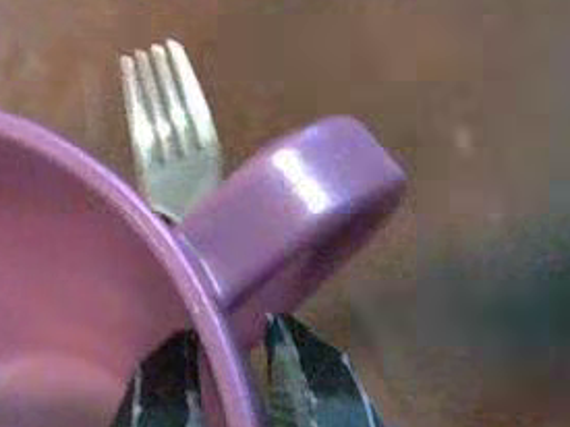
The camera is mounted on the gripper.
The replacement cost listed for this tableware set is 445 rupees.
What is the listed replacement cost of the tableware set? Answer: The listed replacement cost is 445 rupees.
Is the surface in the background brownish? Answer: Yes, the background surface is brownish.
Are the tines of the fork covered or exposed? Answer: The fork's tines are exposed.
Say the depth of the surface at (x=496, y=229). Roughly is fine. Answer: The z-distance from the camera to the surface at (x=496, y=229) is 23 cm.
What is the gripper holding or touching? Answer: The rim of a purple-pink mug
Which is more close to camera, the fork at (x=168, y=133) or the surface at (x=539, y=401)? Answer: Of the fork at (x=168, y=133) and the surface at (x=539, y=401), the camera is closer to the surface at (x=539, y=401).
